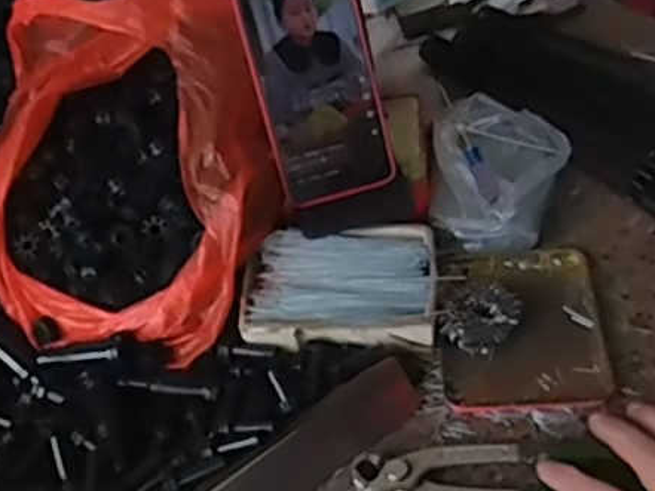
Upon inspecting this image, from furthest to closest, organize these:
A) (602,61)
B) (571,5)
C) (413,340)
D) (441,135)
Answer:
(571,5)
(602,61)
(441,135)
(413,340)

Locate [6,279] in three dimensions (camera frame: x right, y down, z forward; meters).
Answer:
(-0.218, 0.023, 0.585)

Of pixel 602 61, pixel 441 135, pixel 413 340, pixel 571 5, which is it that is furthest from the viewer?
pixel 571 5

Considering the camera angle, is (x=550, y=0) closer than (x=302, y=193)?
No

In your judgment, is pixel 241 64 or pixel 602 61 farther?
pixel 602 61

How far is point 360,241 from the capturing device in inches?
23.43

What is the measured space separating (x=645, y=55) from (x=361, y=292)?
35.2 cm

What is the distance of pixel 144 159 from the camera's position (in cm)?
61.5

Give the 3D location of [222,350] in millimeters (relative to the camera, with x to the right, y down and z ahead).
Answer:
(-69, 69, 568)

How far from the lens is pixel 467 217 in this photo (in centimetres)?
60.0

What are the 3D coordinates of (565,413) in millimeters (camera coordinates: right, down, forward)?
(142, 100, 526)

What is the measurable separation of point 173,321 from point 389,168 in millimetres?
178

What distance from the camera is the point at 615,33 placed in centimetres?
75.2

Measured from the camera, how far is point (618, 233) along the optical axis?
2.014 feet

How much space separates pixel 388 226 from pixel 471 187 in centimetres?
6.9

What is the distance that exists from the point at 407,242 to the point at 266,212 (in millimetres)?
98

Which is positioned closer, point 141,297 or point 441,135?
point 141,297

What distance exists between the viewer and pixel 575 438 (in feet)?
1.701

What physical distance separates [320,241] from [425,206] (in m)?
0.081

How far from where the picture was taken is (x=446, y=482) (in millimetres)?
507

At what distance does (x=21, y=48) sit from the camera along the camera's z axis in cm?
64.2

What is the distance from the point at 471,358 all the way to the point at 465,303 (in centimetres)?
3.7

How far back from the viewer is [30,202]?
1.993ft
